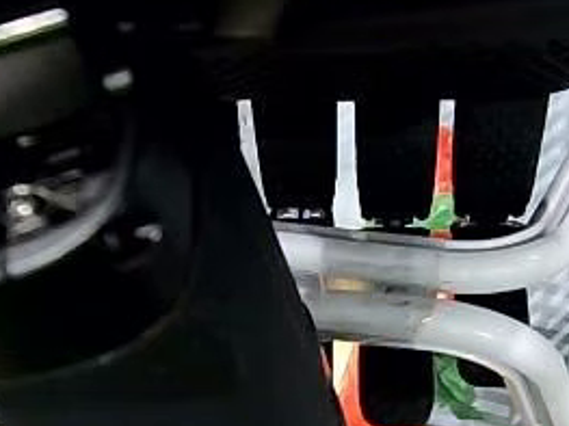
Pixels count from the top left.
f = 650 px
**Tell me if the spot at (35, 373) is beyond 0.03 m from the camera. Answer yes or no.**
yes

